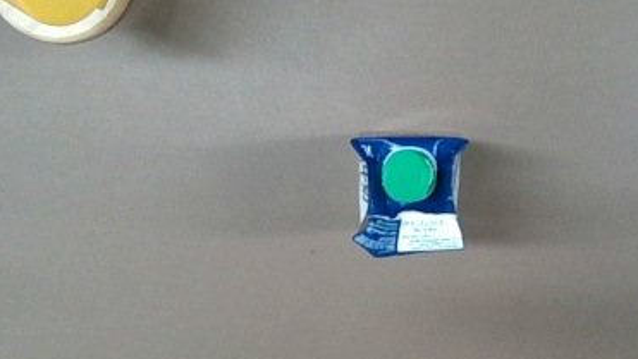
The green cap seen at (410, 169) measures 0.031m across.
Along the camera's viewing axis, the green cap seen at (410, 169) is 0.385m out.
